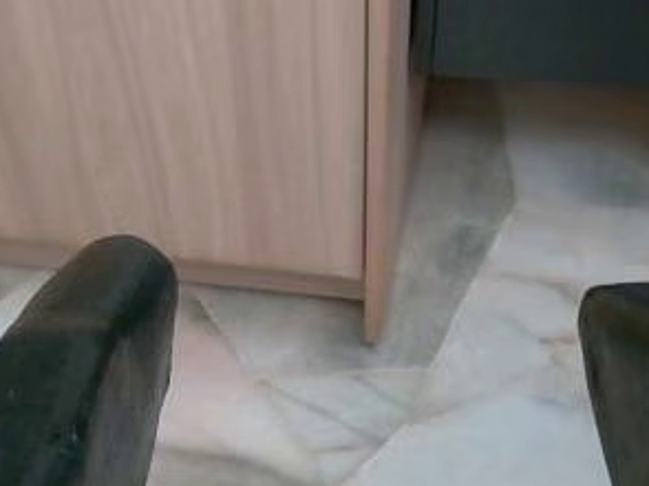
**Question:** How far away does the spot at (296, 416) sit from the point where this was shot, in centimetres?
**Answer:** 83.1 cm

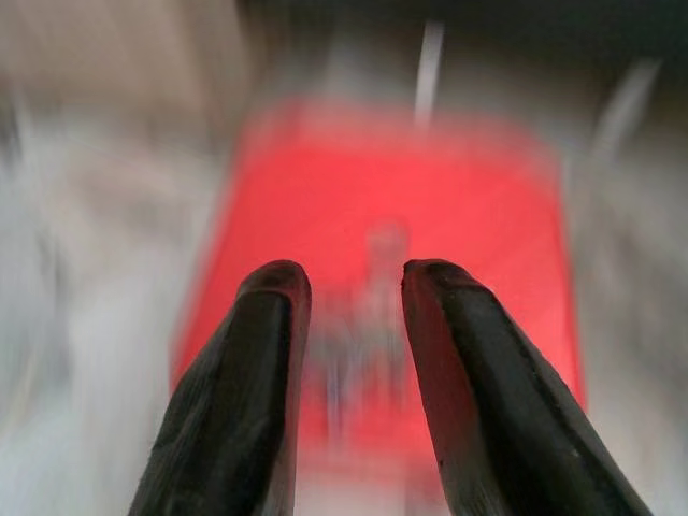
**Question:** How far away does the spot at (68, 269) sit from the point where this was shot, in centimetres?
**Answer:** 80.2 cm

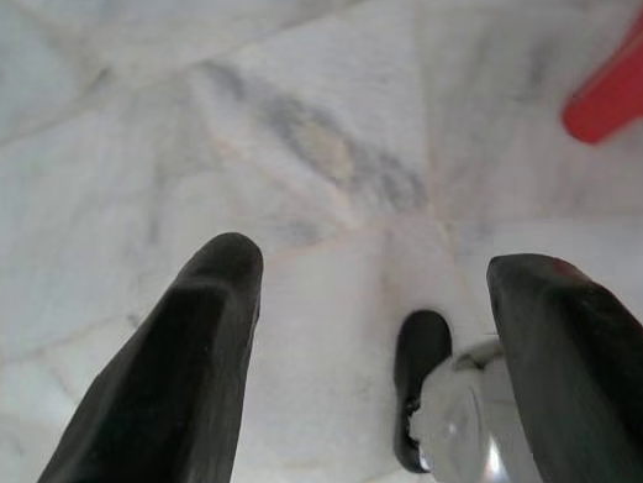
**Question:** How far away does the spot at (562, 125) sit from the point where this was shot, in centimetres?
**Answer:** 67.2 cm

